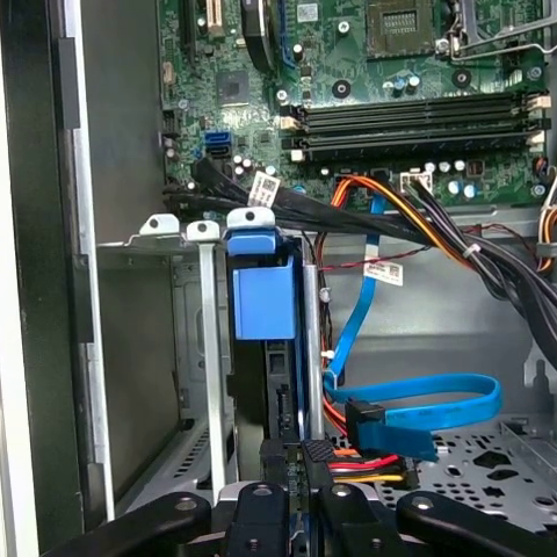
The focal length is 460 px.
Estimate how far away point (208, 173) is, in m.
0.260
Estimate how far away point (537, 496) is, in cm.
22.3
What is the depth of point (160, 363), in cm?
29.2
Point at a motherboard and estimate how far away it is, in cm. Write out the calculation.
Pixel: (309, 93)
Opposite edges: (164, 102), (549, 102)
Apparent span = 549 - 164 = 385 px
Actual span ~ 23.9 cm
Depth = focal length * actual span / apparent span = 460 * 23.9 / 385 = 28.6 cm
